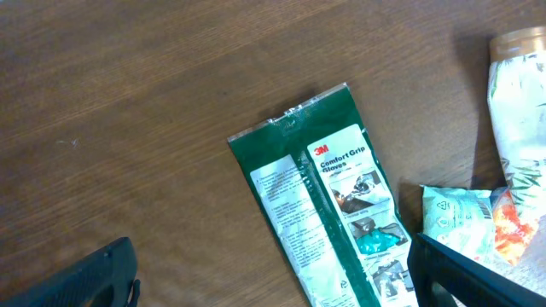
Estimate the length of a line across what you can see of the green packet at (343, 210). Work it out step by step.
Real size ~ 13.2 cm
Opposite edges: (279, 241), (389, 190)
Size in the image = sqrt((389 - 279)**2 + (241 - 190)**2) = 121 px
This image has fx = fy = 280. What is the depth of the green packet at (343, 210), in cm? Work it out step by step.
Distance = focal length * real size / size in the image = 280 * 13.2 / 121 = 30.5 cm
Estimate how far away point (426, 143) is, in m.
0.332
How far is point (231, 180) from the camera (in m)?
0.312
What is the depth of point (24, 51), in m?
0.298
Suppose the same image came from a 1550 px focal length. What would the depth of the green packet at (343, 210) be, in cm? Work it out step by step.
Distance = focal length * real size / size in the image = 1550 * 13.2 / 121 = 169.1 cm
